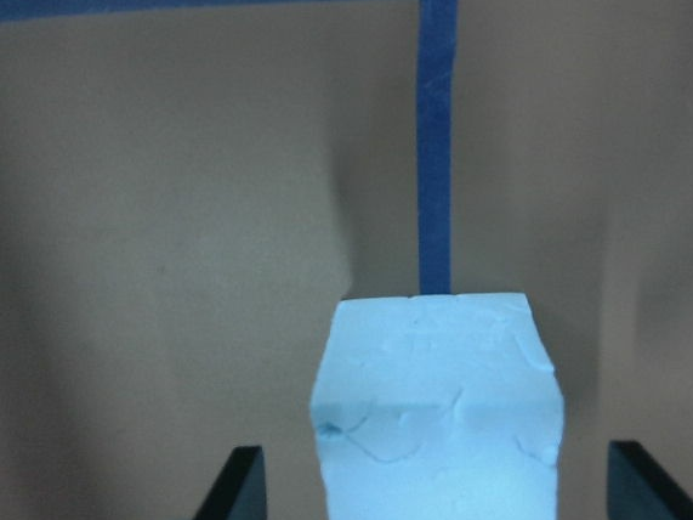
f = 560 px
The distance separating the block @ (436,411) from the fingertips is 39 millimeters.
